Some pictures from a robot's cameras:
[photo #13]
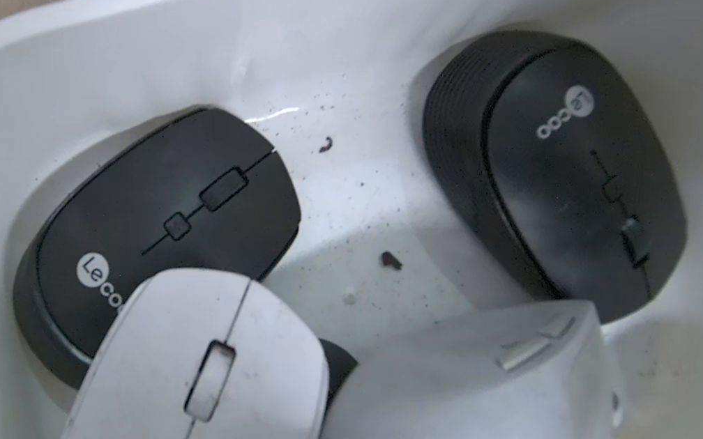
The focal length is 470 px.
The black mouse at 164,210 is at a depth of 12.8 centimeters.
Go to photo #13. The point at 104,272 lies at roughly 11.8 centimeters from the camera.
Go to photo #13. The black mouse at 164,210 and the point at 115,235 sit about 1.6 centimeters from each other.
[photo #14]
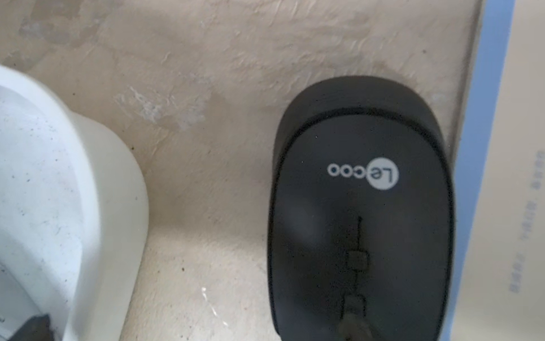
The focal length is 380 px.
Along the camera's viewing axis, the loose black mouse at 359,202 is 13.2 centimeters out.
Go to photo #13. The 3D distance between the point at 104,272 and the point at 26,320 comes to 2.8 centimeters.
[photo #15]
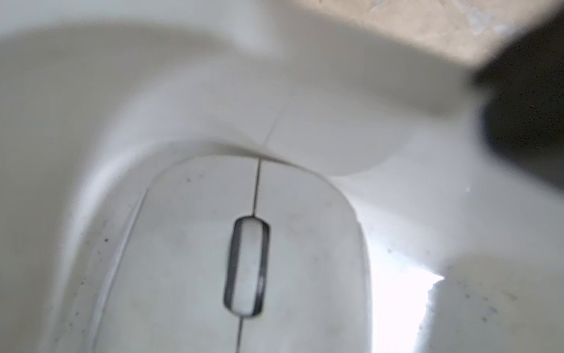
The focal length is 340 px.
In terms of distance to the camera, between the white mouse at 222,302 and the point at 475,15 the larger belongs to the point at 475,15.
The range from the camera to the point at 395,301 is 9.9 centimeters.
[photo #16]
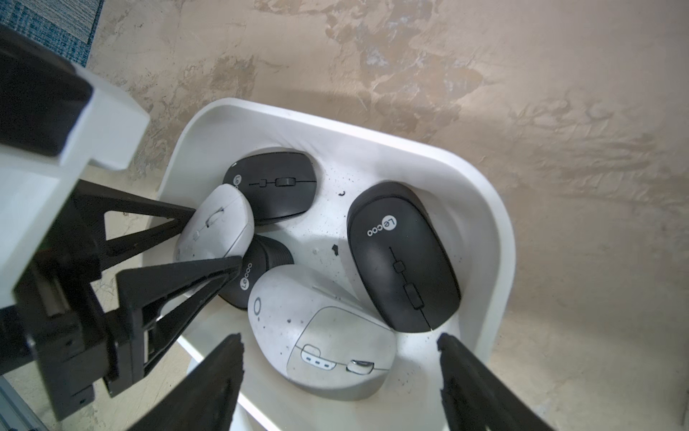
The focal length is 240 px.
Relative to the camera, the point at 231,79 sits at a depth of 29.1 centimeters.
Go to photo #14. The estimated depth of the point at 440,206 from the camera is 13.3 centimeters.
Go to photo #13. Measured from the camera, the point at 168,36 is 11.4 centimeters away.
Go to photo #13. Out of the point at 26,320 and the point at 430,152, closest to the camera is the point at 26,320.
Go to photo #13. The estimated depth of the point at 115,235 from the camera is 12.2 centimeters.
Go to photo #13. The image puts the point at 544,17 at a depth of 18.3 centimeters.
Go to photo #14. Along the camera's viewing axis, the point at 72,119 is 10.4 centimeters out.
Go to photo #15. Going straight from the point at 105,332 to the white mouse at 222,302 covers 2.4 centimeters.
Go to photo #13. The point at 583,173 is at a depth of 16.7 centimeters.
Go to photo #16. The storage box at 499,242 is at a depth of 10.9 centimeters.
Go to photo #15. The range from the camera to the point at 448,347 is 10.1 centimeters.
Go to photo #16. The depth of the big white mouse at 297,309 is 15.1 centimeters.
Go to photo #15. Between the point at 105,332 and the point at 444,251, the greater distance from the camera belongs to the point at 444,251.
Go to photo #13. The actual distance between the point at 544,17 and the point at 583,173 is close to 5.2 centimeters.
